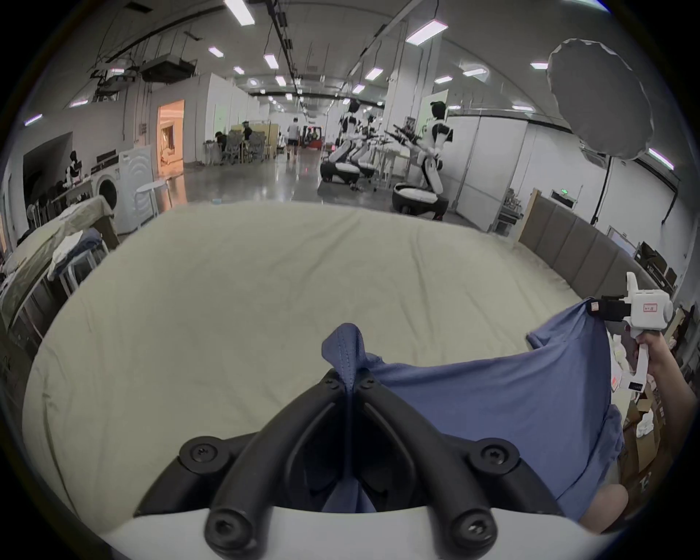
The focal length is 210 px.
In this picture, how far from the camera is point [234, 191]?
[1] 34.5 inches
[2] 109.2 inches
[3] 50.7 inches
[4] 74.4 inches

2

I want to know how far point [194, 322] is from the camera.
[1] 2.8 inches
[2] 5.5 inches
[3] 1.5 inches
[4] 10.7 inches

4

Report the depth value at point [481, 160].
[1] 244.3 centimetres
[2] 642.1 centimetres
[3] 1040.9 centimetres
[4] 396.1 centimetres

1

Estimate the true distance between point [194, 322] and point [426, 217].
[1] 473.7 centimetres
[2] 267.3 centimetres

2

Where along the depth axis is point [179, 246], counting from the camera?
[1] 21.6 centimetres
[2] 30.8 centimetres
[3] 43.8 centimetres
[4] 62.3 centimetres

3

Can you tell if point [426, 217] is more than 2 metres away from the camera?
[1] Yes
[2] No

1

